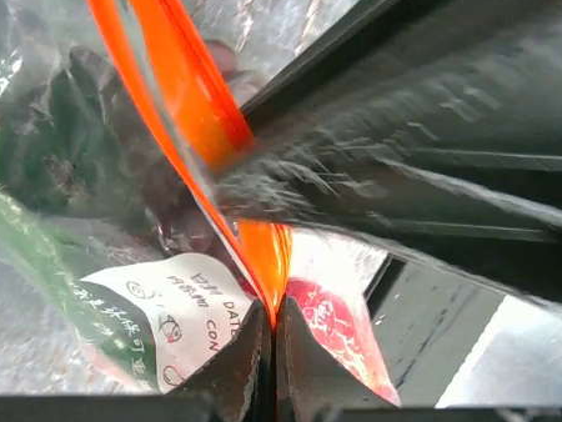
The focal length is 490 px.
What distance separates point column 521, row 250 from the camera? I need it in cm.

9.7

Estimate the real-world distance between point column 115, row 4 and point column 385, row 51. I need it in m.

0.051

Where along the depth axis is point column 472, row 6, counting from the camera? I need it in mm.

71

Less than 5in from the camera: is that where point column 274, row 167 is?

yes

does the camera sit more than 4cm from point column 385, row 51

yes

